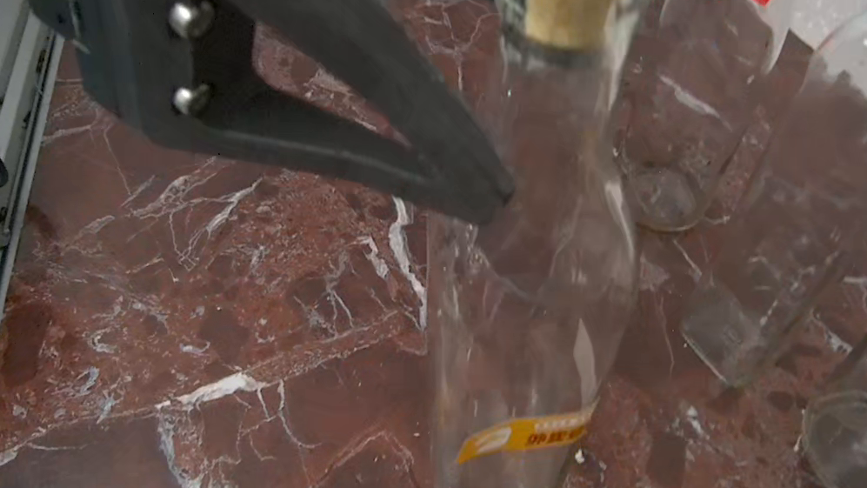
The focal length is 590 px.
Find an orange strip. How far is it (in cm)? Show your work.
Position in the image: (530, 434)
Edge pixels: (461, 446), (588, 424)
Span in pixels = sqrt((588 - 461)**2 + (446 - 424)**2) = 129 px
Real span ~ 4.1 cm
Depth = focal length * real span / span in pixels = 590 * 4.1 / 129 = 18.8 cm
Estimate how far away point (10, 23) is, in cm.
51.2
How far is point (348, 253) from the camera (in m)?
0.386
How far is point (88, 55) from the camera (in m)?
0.117
